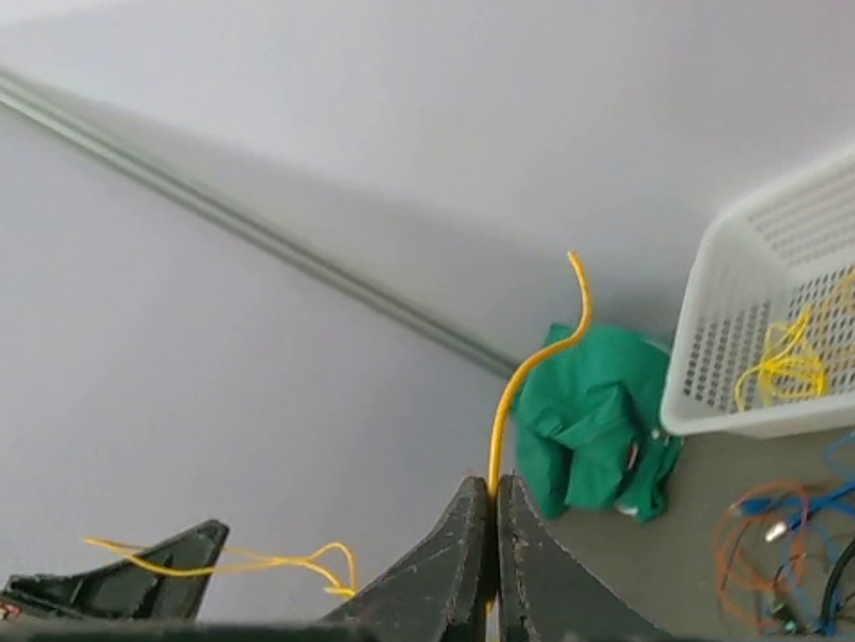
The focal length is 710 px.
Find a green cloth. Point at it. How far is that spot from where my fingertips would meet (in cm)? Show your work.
Where the fingertips would meet: at (494, 490), depth ~ 14.9 cm
Green cloth: at (594, 447), depth ~ 77.2 cm
Ahead = object depth - fingertip depth = 77.2 - 14.9 = 62.3 cm
Right of the fingertips ~ 9.3 cm
Down from the fingertips ~ 3.7 cm
Straight-line distance = sqrt(ahead**2 + right**2 + down**2) = sqrt(62.3**2 + 9.3**2 + 3.7**2) = 63.1 cm
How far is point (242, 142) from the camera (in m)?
0.844
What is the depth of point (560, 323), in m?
1.018
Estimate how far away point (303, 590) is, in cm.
89.6
